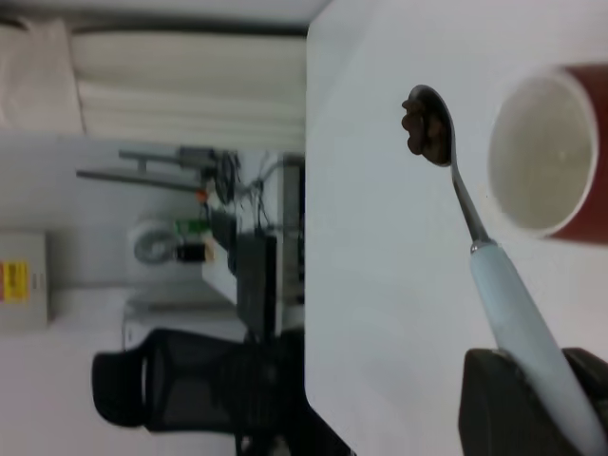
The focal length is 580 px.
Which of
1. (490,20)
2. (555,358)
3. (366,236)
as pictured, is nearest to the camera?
(555,358)

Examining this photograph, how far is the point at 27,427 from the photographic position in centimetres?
241.4

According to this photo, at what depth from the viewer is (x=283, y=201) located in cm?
130.4

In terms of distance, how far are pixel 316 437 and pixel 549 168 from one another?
4.121 ft

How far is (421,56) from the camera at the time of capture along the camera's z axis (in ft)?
1.780

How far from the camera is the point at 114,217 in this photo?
7.911 ft

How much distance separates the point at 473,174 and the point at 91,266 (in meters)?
2.199

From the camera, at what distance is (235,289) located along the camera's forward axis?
184.9 centimetres

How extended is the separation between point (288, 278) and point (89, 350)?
1.468m

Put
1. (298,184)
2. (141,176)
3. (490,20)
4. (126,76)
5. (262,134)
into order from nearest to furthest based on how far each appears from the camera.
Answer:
(490,20) < (126,76) < (262,134) < (298,184) < (141,176)

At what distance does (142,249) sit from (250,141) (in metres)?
1.648

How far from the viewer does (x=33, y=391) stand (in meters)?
2.404

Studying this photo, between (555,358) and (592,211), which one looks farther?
(592,211)

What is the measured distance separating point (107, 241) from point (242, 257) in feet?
3.528

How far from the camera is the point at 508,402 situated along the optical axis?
0.100 metres

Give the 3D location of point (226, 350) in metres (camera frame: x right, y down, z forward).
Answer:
(-0.178, 0.288, 1.425)

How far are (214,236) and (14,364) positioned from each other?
1044 millimetres

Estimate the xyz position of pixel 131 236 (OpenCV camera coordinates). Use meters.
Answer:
(-0.701, 0.012, 2.426)

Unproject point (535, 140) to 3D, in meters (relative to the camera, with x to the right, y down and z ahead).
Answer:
(0.116, -0.046, 0.286)

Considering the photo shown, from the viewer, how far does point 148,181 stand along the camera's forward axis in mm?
2284

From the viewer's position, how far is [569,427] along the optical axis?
10.6 centimetres

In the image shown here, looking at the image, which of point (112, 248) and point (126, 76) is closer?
point (126, 76)

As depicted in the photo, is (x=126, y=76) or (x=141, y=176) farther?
(x=141, y=176)
